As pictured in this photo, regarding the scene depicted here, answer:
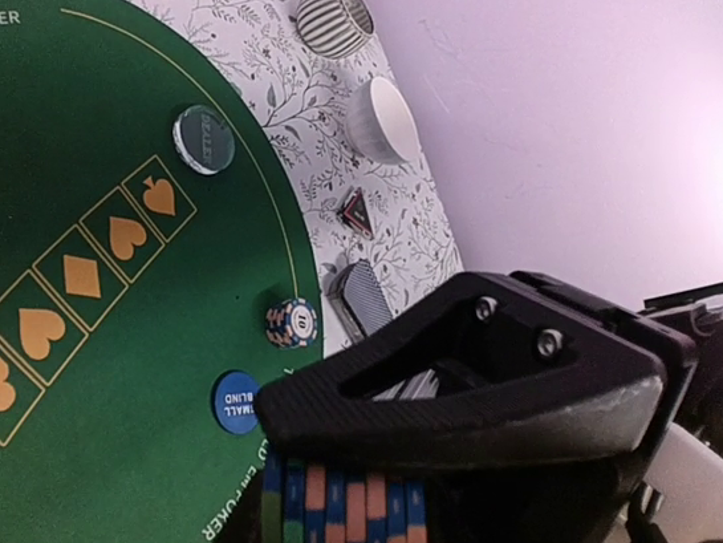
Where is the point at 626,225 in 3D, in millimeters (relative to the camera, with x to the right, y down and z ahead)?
(481, -81, 722)

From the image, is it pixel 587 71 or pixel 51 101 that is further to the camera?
pixel 587 71

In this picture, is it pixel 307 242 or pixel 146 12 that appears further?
pixel 307 242

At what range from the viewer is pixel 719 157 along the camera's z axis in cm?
60.2

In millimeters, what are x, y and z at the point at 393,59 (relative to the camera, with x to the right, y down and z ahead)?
(65, -413, 816)

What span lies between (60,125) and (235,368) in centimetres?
22.1

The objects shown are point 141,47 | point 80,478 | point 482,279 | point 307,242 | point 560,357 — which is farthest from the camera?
point 307,242

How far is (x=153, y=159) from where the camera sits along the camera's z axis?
1.014 ft

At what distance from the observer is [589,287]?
2.591ft

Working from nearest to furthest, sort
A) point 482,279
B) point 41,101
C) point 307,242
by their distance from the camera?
point 482,279 → point 41,101 → point 307,242

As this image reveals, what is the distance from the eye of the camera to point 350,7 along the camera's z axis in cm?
53.3

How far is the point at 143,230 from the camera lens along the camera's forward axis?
292 mm

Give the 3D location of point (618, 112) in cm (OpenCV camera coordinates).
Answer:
(44.8, -27.1, 66.5)

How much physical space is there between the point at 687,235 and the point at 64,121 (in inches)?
35.32

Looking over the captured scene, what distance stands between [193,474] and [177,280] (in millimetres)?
139

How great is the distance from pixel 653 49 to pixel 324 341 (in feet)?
2.338

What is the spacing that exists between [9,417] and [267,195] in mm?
290

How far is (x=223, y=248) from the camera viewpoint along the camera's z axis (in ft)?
1.161

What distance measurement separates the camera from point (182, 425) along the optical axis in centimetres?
28.4

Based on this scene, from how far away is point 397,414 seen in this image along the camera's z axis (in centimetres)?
7.4

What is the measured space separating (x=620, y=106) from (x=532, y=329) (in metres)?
0.754

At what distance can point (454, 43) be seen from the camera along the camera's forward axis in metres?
0.755

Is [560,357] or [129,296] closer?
[560,357]
